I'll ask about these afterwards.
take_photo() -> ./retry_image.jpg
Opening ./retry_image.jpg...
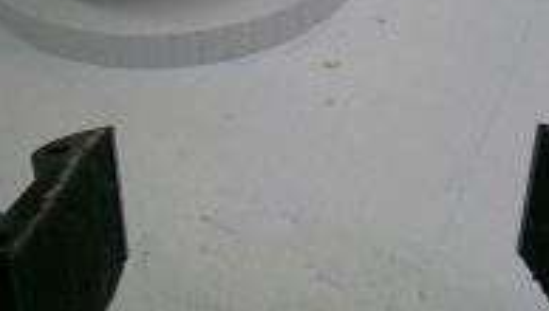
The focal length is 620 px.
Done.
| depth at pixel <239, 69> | 9 in |
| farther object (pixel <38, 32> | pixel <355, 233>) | pixel <38, 32> |
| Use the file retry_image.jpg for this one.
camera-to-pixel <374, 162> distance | 8 in |
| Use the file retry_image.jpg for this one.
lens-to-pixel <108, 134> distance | 5 in |
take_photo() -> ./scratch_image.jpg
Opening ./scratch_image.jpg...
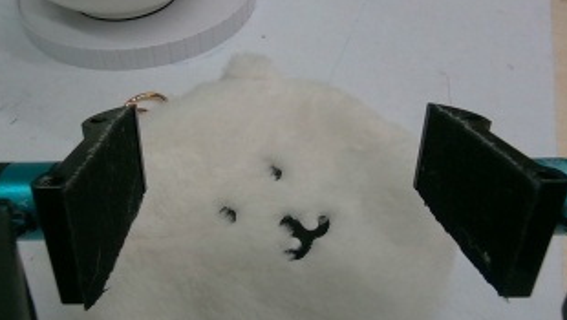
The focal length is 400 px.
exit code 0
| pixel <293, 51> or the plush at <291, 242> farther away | pixel <293, 51> |
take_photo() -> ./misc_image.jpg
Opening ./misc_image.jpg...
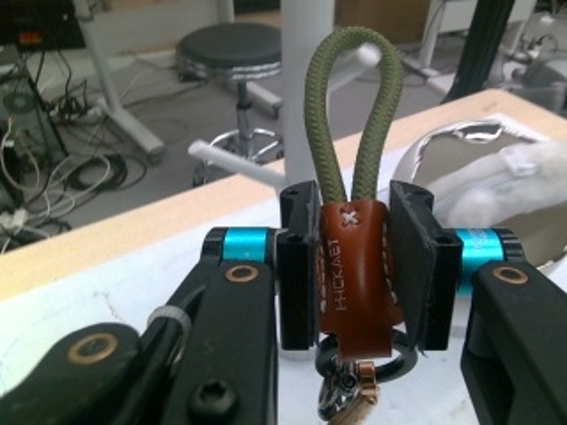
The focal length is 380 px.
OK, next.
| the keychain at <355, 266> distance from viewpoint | 4 in |
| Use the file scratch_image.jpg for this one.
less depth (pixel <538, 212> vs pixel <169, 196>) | pixel <538, 212> |
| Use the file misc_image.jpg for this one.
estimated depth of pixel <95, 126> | 65 in |
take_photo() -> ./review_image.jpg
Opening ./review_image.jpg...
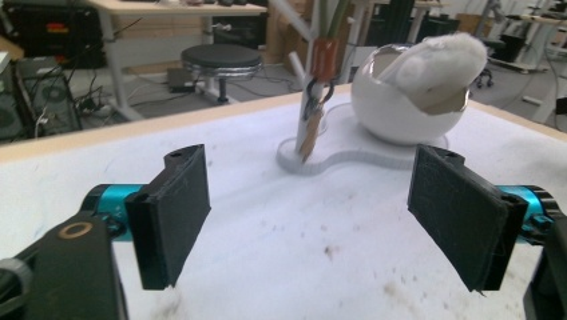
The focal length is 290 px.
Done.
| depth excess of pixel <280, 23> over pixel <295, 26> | 95 in |
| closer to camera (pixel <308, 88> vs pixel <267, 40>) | pixel <308, 88> |
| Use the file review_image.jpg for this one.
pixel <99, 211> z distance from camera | 3 in |
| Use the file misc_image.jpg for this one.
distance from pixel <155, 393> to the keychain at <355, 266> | 2 in |
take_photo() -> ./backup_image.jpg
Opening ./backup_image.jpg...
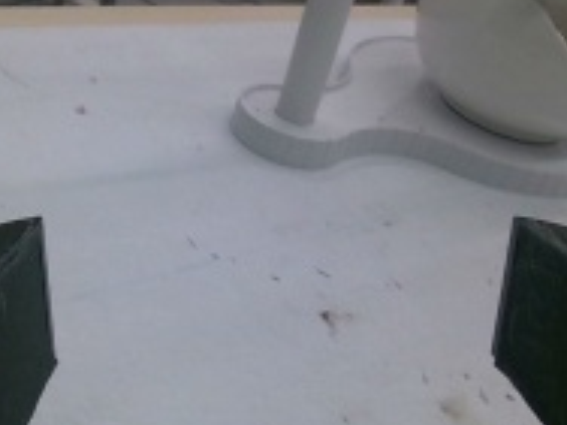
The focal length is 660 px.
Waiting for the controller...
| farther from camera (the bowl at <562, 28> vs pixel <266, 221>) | the bowl at <562, 28> |
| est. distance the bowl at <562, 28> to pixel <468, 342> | 7 in |
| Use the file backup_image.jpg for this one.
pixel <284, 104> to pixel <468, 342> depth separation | 3 in |
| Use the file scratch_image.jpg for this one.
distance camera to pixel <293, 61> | 10 in |
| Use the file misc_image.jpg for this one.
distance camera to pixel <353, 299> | 4 in |
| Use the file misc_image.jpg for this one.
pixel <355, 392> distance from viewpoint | 4 in |
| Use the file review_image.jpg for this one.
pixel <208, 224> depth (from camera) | 9 in |
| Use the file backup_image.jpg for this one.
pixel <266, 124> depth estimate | 12 in |
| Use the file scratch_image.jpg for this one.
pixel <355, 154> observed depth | 8 in |
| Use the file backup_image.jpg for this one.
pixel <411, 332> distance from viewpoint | 9 in |
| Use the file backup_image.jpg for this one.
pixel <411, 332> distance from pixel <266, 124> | 5 in |
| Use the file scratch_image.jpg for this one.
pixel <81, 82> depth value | 9 in |
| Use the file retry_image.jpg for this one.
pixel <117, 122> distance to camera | 8 in |
